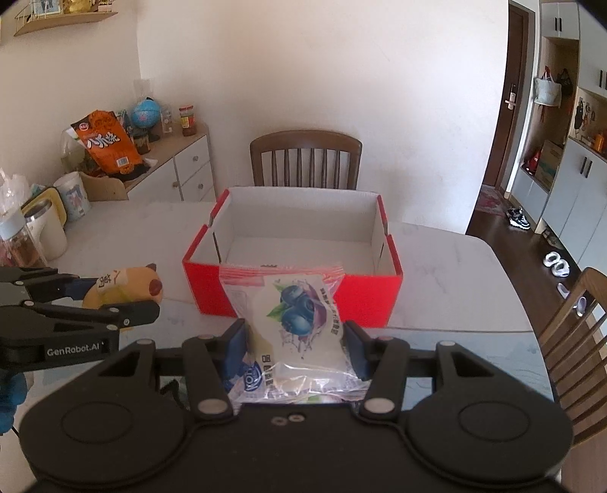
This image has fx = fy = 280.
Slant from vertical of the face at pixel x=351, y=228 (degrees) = 1
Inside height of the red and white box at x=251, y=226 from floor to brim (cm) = 10.4
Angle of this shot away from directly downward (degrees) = 51
